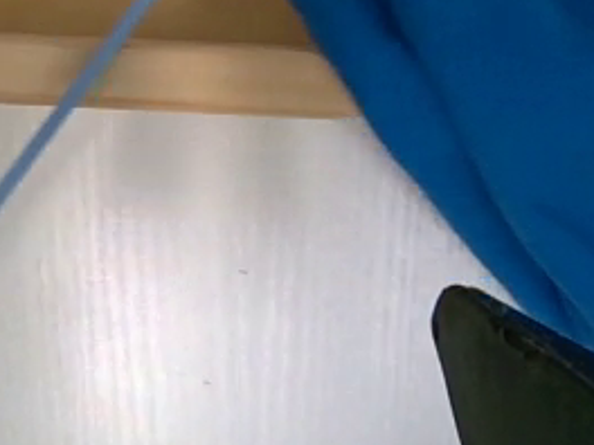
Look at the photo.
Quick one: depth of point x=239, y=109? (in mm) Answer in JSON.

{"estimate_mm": 219}

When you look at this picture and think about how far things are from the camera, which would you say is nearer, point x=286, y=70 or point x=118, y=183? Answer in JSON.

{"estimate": "point x=286, y=70"}

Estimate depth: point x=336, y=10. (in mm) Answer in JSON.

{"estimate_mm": 215}

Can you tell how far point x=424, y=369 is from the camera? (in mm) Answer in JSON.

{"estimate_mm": 291}

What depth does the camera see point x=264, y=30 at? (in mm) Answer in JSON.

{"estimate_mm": 260}

